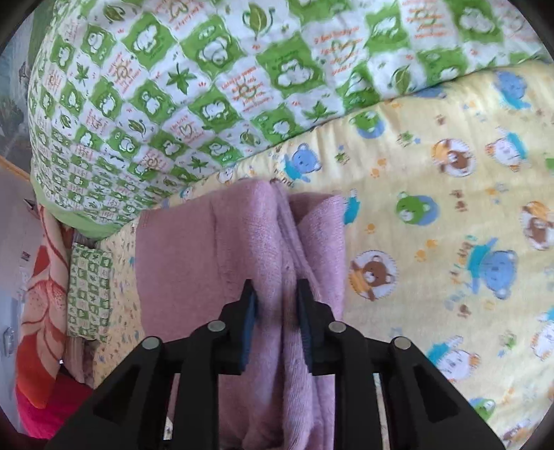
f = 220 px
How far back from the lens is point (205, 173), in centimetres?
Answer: The camera is 25 centimetres from point (205, 173).
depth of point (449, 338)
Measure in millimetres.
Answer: Somewhere near 90 millimetres.
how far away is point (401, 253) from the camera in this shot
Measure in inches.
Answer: Its depth is about 5 inches.
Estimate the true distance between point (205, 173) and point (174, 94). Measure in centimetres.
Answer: ~11 centimetres
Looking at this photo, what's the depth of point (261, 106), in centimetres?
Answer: Close to 16 centimetres.
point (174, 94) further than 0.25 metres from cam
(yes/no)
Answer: No.
